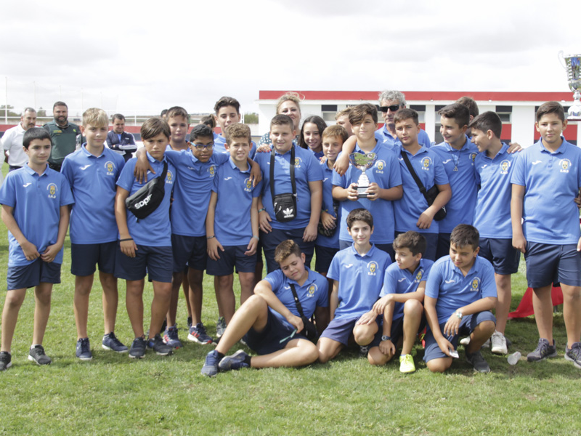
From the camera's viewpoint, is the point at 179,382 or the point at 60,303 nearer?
the point at 179,382

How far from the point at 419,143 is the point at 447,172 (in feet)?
1.12

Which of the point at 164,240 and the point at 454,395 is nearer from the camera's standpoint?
the point at 454,395

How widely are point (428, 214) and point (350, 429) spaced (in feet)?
6.50

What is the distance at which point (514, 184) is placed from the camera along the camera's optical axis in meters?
4.15

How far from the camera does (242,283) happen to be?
4.61 meters

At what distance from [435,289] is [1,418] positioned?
9.35 feet

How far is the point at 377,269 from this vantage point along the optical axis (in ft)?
13.7

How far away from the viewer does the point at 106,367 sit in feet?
13.3

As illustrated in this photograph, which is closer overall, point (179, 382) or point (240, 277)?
point (179, 382)

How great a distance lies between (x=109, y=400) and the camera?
136 inches

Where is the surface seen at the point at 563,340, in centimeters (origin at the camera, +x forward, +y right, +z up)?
(460, 229, -103)

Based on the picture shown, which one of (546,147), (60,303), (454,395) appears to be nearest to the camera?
(454,395)

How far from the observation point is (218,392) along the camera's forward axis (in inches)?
142

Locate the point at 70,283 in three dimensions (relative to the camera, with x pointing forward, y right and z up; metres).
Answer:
(6.71, -2.62, -0.78)

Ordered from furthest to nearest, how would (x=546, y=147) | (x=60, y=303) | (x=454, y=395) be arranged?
(x=60, y=303) → (x=546, y=147) → (x=454, y=395)

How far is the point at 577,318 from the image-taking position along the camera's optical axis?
13.1 feet

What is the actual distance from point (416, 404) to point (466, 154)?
89.1 inches

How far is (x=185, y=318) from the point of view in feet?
17.9

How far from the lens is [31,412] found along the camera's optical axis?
3292 millimetres

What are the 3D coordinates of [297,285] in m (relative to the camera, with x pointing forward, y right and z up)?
(4.27, 0.05, -0.52)

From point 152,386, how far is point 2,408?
34.2 inches

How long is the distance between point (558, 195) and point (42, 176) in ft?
12.3
